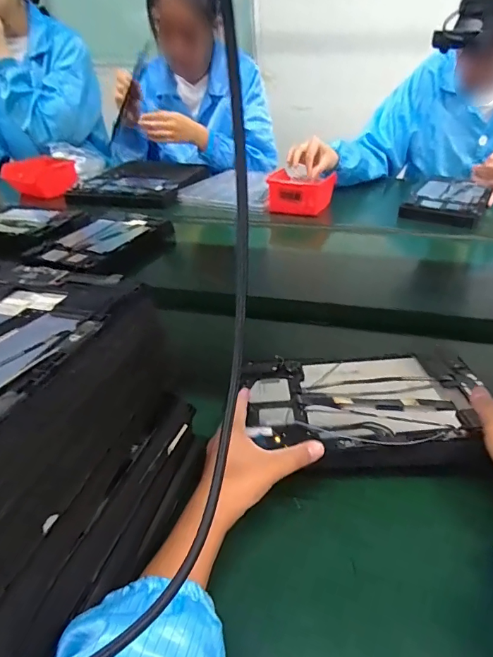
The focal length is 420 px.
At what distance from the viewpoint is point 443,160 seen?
111.6 cm

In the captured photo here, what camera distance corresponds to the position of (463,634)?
23.0 centimetres

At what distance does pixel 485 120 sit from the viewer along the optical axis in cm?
104.2

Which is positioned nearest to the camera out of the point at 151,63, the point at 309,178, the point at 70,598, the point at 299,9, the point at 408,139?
the point at 70,598

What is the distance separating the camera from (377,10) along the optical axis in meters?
1.844

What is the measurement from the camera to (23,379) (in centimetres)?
19.2

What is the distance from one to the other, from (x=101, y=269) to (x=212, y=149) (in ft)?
2.043

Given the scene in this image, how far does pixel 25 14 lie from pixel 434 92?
1.158 m

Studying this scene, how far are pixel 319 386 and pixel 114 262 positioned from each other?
0.511 meters

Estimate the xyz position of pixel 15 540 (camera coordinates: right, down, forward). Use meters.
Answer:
(-0.107, 0.101, 0.196)

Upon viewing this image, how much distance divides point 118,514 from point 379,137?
114.8 centimetres

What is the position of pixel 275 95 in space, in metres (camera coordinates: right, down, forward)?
(0.146, -1.016, 2.068)

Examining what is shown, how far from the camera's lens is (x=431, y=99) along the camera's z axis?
1094 mm

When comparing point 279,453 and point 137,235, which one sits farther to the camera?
point 137,235

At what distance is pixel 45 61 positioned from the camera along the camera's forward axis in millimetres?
1398

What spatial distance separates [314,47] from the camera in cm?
197.4

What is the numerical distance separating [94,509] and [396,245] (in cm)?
122.2

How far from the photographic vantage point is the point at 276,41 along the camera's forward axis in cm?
196.1

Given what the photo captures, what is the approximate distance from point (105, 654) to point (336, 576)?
185 mm

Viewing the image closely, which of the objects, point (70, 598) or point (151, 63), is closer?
point (70, 598)

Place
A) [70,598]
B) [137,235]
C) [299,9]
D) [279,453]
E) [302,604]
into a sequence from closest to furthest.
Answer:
[70,598] < [302,604] < [279,453] < [137,235] < [299,9]

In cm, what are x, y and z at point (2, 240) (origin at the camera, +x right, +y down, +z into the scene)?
(-44.7, -15.1, 87.1)

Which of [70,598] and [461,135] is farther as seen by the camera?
[461,135]
